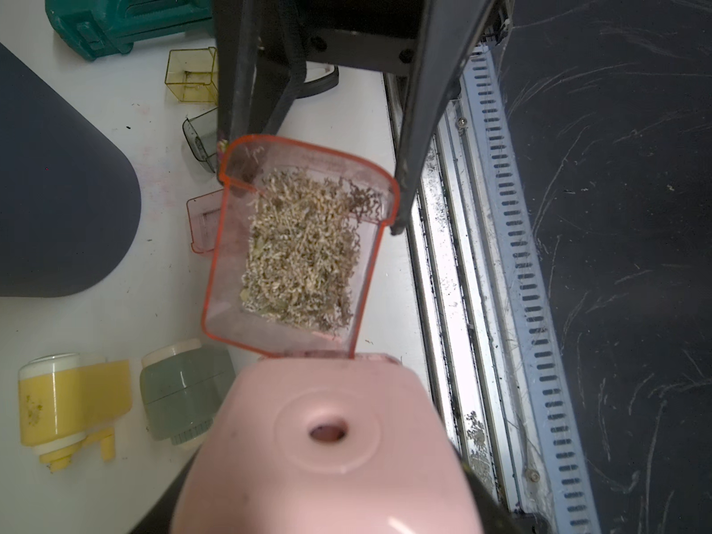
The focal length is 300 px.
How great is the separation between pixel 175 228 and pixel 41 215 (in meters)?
0.120

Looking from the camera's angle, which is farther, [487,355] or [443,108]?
[487,355]

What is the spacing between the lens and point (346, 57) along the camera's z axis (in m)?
0.136

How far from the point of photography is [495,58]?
0.381 m

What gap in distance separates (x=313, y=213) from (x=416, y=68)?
0.055 m

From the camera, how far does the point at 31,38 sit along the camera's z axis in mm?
356

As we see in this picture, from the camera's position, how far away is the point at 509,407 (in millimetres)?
316

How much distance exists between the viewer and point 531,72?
380 mm

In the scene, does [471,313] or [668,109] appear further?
[668,109]

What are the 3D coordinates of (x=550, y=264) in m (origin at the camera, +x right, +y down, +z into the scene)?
(0.206, -0.003, 0.342)

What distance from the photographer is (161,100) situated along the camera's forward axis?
0.352 metres

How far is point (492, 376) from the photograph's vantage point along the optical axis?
0.322 m

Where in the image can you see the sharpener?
[326, 452]

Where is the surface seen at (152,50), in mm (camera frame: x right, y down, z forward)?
(-267, -265, 363)

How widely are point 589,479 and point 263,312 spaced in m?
0.363

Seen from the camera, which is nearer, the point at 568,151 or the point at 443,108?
the point at 443,108

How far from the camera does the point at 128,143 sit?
0.341 meters

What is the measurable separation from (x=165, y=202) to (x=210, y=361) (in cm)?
19.2
